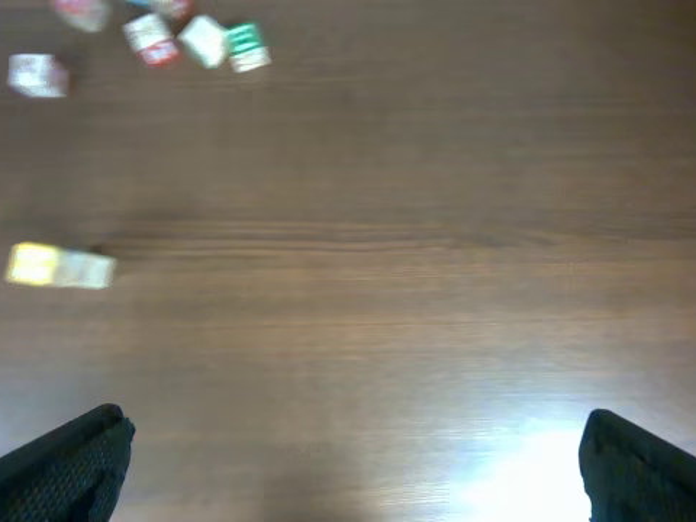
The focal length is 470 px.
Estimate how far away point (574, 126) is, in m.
0.48
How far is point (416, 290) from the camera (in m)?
0.46
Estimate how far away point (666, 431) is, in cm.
45.0
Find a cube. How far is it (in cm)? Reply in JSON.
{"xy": [39, 77], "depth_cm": 44.9}
